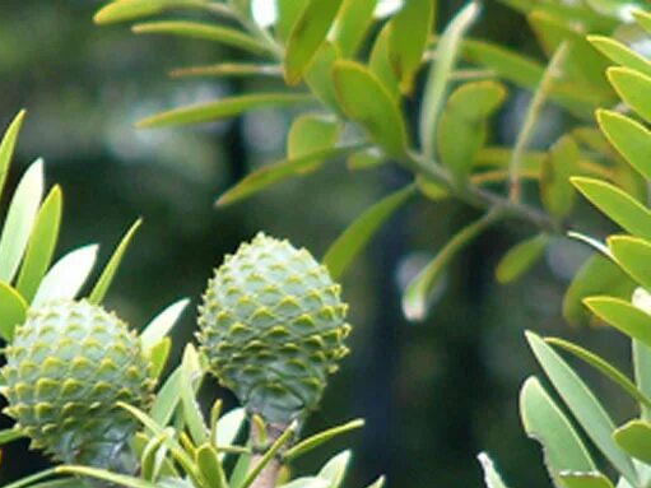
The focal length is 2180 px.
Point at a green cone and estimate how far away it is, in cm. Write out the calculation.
Location: (273, 328)
Endpoints: (260, 233), (286, 424)
Span in the image = √((286 - 260)² + (424 - 233)²) = 193 px
Actual span ≈ 3.4 cm
Depth = focal length · actual span / span in the image = 2180 · 3.4 / 193 = 38.4 cm
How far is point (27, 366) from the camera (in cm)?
36.5
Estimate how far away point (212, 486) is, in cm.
35.4
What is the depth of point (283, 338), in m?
0.38
